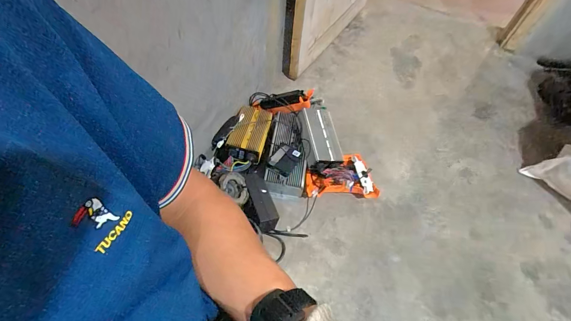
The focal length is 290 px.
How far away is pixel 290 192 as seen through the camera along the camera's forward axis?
3.392 ft

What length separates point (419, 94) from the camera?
1.33m

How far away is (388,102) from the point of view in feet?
4.31

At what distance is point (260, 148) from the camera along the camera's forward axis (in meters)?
1.01

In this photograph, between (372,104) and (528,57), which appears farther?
(528,57)

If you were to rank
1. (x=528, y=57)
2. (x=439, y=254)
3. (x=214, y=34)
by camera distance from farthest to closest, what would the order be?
(x=528, y=57)
(x=439, y=254)
(x=214, y=34)

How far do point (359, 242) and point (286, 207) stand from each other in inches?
10.54

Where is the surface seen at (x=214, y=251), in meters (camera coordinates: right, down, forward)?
(-0.072, 0.092, 0.298)

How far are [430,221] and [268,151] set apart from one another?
23.98 inches

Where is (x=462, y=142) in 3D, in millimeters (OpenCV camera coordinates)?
(722, -73, 1206)

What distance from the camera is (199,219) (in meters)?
0.31

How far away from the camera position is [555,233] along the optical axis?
998 millimetres

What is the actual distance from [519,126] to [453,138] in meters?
0.32

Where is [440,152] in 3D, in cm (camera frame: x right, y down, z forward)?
(61.8, -3.4, 117.3)

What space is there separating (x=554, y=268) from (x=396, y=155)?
605mm

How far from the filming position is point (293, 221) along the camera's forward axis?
98.3 cm

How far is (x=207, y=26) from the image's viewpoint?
30.14 inches

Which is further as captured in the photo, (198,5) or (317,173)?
(317,173)

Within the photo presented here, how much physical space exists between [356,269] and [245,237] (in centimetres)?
72.1

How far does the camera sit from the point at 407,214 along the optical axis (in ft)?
3.40

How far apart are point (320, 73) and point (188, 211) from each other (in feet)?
3.90

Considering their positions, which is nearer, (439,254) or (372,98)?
(439,254)

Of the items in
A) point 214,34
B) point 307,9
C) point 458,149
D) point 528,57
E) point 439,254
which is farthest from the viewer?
point 528,57
